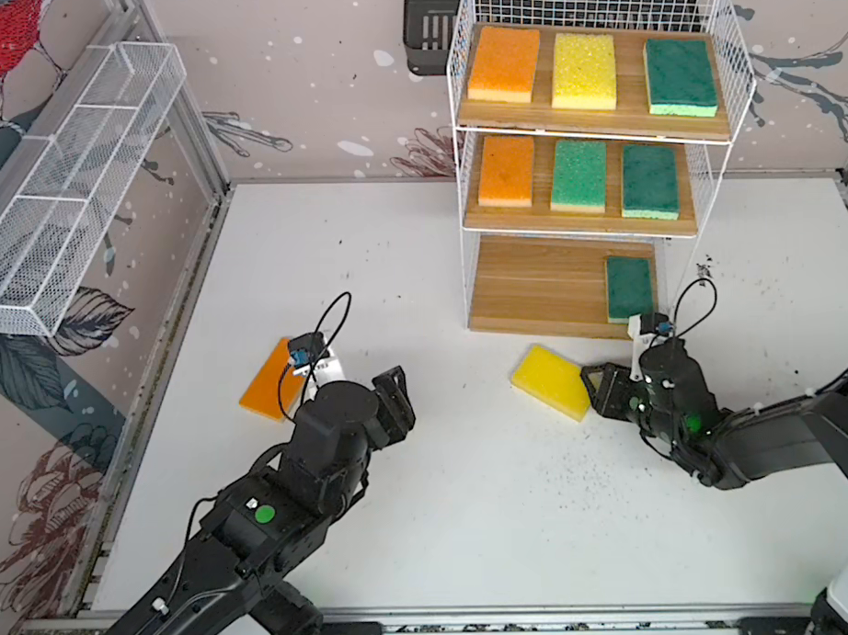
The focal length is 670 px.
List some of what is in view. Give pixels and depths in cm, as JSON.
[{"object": "orange sponge near shelf", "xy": [505, 175], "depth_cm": 87.3}, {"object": "dark green sponge front", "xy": [649, 173], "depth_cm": 86.1}, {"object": "middle wooden shelf board", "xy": [540, 216], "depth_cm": 85.8}]
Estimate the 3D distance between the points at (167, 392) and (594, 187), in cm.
68.0
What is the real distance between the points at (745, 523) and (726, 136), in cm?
49.5
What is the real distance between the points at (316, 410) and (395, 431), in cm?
14.3
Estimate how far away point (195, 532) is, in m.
0.533
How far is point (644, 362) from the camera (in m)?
0.774
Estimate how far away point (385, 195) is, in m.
1.244
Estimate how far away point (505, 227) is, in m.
0.842
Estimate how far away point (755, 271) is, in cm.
109.4
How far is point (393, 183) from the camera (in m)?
1.269
